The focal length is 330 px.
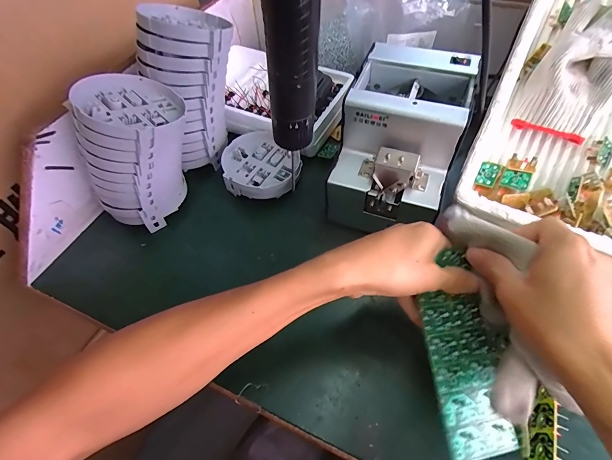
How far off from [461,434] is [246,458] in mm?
305

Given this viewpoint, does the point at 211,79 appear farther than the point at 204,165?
No

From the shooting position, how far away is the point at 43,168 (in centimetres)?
35.9

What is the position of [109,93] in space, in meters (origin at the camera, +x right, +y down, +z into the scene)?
(-0.203, -0.140, 0.342)

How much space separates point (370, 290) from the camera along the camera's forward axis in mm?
248

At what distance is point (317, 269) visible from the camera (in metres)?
0.241

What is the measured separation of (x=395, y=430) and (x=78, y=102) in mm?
500

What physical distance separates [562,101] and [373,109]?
226 millimetres

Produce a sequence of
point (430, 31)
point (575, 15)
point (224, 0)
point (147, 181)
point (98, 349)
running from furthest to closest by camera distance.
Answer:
1. point (224, 0)
2. point (430, 31)
3. point (575, 15)
4. point (147, 181)
5. point (98, 349)

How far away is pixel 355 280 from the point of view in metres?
0.237

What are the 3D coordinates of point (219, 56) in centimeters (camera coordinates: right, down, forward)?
(-10.0, -20.0, 38.2)

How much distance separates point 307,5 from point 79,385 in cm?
27.3

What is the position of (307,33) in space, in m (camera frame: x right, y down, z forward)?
(0.001, -0.118, 0.199)

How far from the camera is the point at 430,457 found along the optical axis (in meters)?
0.403

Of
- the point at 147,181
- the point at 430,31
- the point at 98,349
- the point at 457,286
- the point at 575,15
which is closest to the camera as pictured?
the point at 98,349

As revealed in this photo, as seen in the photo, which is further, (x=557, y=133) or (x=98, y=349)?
(x=557, y=133)

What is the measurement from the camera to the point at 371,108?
13.49 inches

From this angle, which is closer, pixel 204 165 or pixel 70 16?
pixel 70 16

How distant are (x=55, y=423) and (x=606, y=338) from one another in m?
0.327

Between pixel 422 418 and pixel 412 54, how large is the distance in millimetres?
435

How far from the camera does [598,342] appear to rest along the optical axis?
0.184 m

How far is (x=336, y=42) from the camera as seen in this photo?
1.702ft

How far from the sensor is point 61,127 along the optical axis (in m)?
0.365
